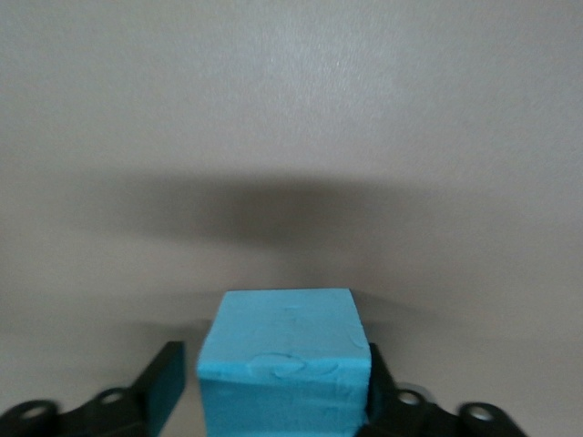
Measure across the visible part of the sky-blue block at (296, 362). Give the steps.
True size ~ 6.0 cm
Edges: (198, 362), (370, 362)
Size in the image = 370 - 198 = 172 px
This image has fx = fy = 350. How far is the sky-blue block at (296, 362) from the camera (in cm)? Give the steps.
Depth = focal length * true size / size in the image = 350 * 6.0 / 172 = 12.2 cm
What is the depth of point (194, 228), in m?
0.17
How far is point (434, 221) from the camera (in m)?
0.17
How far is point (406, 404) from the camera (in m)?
0.11
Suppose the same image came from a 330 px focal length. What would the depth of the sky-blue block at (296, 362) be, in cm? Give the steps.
Depth = focal length * true size / size in the image = 330 * 6.0 / 172 = 11.5 cm
